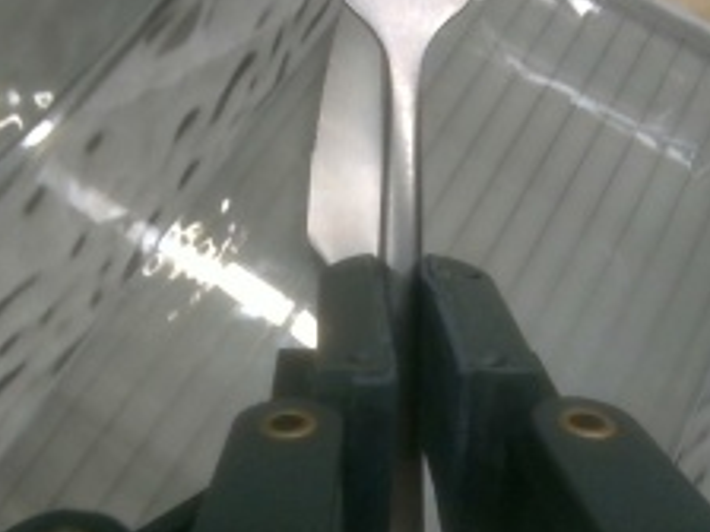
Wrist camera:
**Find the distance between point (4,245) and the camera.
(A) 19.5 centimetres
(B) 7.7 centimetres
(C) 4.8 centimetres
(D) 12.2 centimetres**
(D) 12.2 centimetres

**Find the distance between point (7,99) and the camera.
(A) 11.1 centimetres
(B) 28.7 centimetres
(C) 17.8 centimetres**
(C) 17.8 centimetres

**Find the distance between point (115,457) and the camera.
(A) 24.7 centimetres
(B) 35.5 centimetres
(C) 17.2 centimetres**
(C) 17.2 centimetres

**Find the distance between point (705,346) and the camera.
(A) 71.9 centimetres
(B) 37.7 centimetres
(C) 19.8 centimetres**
(C) 19.8 centimetres

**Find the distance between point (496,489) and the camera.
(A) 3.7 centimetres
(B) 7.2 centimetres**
(B) 7.2 centimetres

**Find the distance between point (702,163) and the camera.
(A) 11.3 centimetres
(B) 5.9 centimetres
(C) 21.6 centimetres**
(C) 21.6 centimetres

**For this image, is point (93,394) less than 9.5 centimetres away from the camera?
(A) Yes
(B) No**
(B) No

